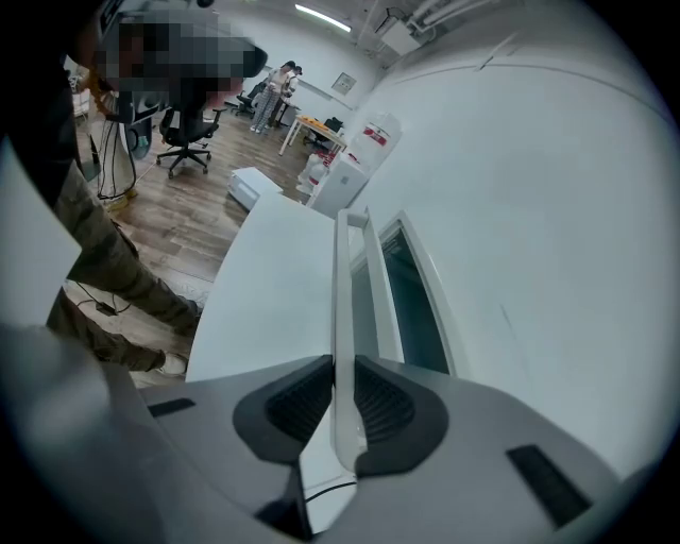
What's the depth of the point at (468,248) in this frame? Somewhere near 0.447 m.
Length of the straight line joining the point at (354,190) and the point at (211,251)? approx 1.238 m
Give me the range from the camera to the point at (477,219). About 0.435 m from the camera.
Tell me if the point at (346,155) is farther away than the point at (320,183). No.
The point at (192,247) closer than the point at (354,190)? Yes.
